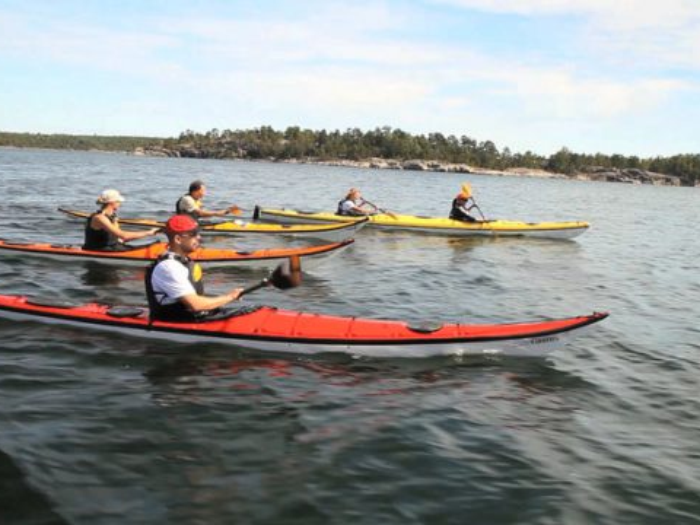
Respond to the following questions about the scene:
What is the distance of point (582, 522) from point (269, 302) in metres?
6.92

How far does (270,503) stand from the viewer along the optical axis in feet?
16.1

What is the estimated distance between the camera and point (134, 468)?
208 inches

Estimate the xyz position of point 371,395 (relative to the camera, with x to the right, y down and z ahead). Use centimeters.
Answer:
(22, 138, 703)

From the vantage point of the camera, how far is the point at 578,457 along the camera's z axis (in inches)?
238

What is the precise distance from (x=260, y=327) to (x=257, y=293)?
372 cm

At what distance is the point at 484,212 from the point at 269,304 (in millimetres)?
29492

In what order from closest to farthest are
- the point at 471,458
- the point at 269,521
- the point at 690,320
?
the point at 269,521 < the point at 471,458 < the point at 690,320

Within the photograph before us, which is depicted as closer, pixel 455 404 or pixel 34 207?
pixel 455 404

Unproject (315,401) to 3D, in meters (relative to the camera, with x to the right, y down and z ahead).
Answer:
(-0.34, 1.39, 6.79)

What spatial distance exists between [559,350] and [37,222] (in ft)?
56.9

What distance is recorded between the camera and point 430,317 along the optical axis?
35.6 ft

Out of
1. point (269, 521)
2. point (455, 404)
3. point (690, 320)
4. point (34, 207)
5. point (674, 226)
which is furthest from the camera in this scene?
point (674, 226)

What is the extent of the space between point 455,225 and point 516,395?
1425 cm

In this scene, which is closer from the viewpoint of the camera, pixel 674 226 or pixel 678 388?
pixel 678 388

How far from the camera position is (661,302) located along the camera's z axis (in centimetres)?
1332

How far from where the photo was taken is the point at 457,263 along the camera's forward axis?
16.6 meters

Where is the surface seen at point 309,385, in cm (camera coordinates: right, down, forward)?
(-42, 130, 719)

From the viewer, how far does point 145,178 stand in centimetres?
5636

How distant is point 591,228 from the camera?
29837mm

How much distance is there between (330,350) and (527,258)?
11.3 meters

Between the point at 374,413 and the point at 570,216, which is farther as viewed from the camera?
the point at 570,216

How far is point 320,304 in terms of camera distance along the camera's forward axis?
37.0 ft
